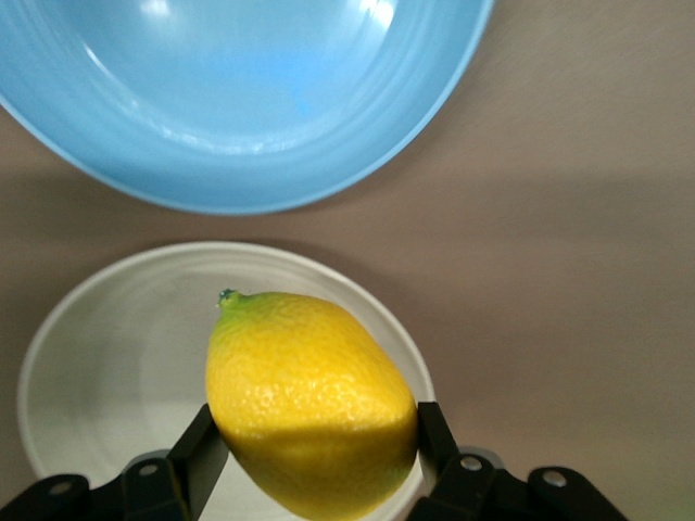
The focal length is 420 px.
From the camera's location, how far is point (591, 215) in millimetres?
200

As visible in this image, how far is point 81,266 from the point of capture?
0.651ft

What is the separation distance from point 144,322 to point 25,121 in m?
0.10

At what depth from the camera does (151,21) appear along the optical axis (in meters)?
0.16

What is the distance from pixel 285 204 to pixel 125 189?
0.203 ft

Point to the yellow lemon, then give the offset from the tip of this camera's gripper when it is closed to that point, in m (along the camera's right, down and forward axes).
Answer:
[311, 403], offset (-0.001, -0.018, -0.040)

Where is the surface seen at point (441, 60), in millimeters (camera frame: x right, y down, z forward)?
(34, -74, 154)

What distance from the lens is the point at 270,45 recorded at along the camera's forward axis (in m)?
0.16

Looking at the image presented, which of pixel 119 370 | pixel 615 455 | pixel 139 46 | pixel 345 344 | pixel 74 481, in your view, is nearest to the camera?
pixel 74 481

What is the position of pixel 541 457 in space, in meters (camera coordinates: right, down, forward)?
(0.112, 0.115, 0.245)

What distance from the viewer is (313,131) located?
0.560ft

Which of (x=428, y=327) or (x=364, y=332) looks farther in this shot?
(x=428, y=327)

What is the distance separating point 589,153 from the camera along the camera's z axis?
19.1 centimetres

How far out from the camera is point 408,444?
0.448 ft

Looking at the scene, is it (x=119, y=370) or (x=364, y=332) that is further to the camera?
(x=119, y=370)

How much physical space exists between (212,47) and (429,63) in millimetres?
85

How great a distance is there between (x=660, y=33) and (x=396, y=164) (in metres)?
0.12

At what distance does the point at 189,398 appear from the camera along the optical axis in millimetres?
221
